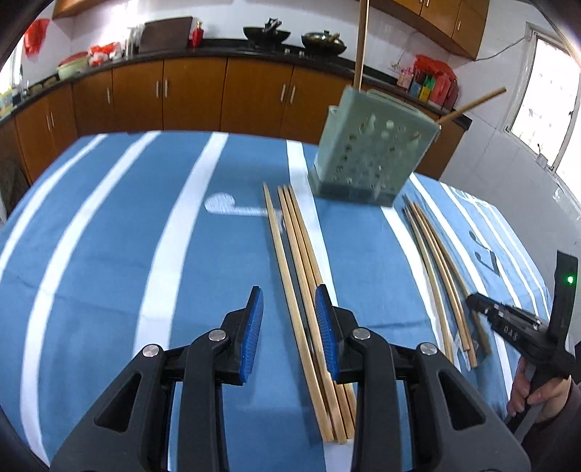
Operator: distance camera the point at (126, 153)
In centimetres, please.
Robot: ~26.6 centimetres
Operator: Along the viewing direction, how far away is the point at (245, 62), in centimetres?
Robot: ~94.6 centimetres
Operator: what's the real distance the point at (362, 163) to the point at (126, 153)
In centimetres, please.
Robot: ~34.6 centimetres
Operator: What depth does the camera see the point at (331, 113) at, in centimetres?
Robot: ~22.7 centimetres
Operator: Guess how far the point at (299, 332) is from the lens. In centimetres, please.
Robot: ~15.4 centimetres
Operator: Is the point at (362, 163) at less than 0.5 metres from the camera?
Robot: Yes
